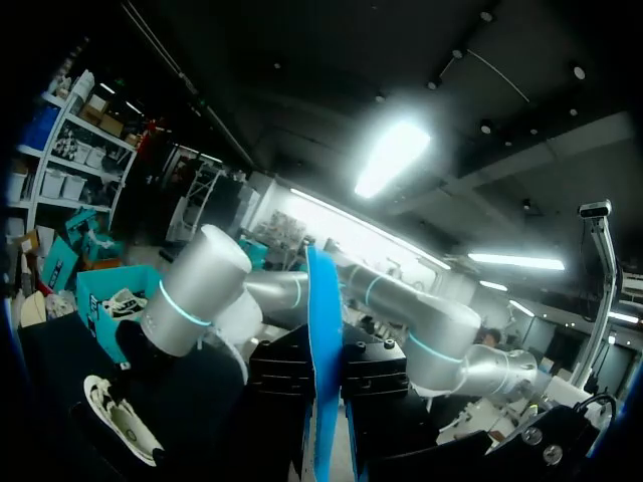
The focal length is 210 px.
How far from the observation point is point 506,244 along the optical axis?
3.527 m

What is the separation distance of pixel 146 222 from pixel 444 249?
7.547 meters

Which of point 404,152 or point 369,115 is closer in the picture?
point 404,152

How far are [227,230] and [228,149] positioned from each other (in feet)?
14.548

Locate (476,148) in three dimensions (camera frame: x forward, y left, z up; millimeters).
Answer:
(2008, -1914, 1278)

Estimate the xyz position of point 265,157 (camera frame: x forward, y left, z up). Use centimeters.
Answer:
(527.1, 169.3, 247.4)

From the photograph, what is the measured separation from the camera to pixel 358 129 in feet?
9.588

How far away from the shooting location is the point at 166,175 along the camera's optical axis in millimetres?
3747

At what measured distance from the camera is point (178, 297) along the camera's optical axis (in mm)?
197

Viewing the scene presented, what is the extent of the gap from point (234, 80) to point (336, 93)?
1.849 meters

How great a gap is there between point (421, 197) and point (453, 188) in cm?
99.7

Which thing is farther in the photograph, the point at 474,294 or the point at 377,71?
the point at 474,294

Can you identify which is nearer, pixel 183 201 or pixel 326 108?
pixel 326 108

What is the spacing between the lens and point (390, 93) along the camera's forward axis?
1986 mm

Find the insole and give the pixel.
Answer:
(325,350)

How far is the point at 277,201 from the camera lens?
5592 millimetres

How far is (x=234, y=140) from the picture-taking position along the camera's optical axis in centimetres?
432.6

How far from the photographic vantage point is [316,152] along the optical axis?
4173mm
